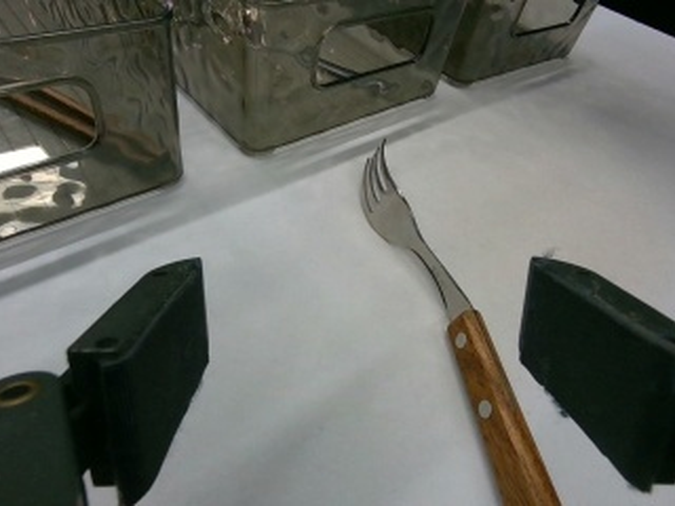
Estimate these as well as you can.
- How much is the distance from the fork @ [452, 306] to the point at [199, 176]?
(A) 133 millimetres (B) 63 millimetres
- (A) 133 millimetres
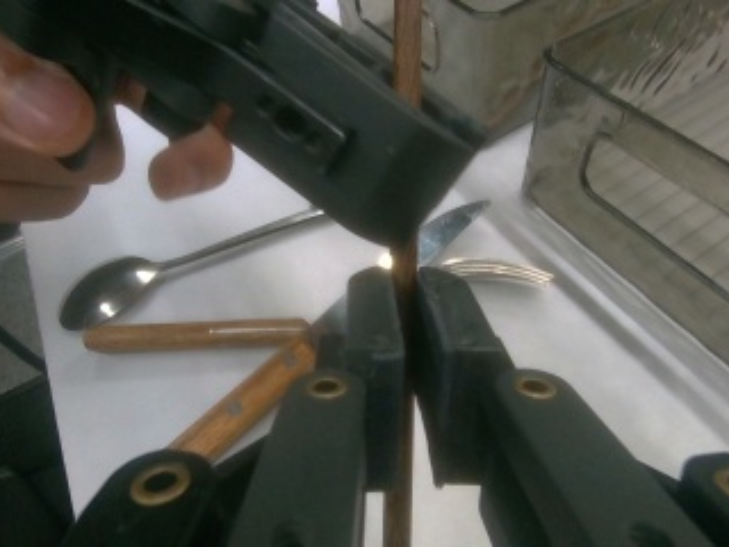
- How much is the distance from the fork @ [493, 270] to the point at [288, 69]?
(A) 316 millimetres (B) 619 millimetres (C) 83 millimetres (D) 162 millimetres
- (D) 162 millimetres
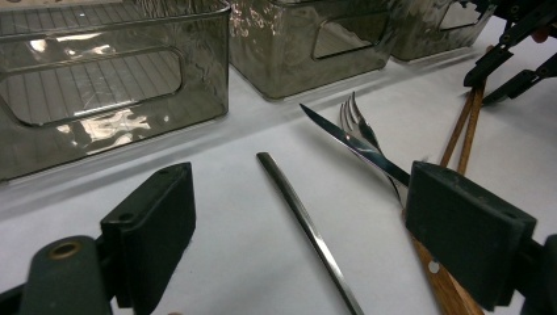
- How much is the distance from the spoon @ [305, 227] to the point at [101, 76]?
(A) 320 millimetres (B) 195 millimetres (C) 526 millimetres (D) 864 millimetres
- (B) 195 millimetres
